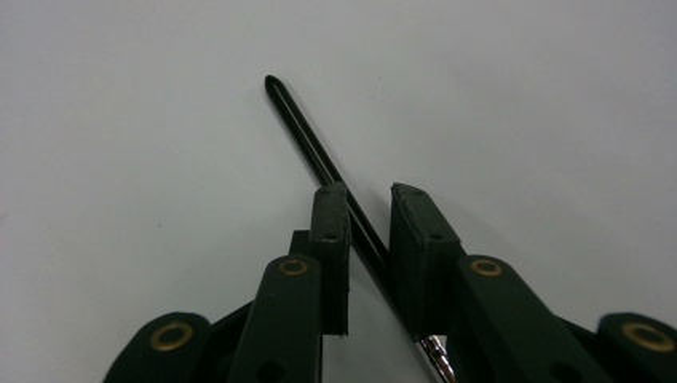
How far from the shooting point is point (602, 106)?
5.05 inches

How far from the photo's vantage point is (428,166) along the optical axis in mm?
121

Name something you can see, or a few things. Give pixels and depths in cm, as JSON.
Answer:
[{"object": "makeup brush", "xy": [308, 136], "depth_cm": 12.2}]

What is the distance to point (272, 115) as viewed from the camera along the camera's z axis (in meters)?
0.13

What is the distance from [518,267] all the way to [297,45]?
0.11 m

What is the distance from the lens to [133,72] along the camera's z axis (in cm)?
13.4

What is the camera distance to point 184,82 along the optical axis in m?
0.13

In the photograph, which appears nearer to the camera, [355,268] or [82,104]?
[355,268]

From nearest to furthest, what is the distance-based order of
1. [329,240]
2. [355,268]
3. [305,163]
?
[329,240] → [355,268] → [305,163]

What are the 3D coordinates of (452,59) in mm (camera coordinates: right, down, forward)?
(45, -51, 136)

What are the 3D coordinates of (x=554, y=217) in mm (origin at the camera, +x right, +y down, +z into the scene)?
(72, 9, 114)

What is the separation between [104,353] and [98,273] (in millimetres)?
24

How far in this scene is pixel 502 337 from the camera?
5.2 centimetres

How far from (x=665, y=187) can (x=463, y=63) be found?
8.1cm

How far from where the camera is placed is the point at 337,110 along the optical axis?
0.420 ft

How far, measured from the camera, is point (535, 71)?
0.438 ft

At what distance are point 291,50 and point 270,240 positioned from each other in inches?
3.00

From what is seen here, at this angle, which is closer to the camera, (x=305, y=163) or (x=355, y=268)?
(x=355, y=268)
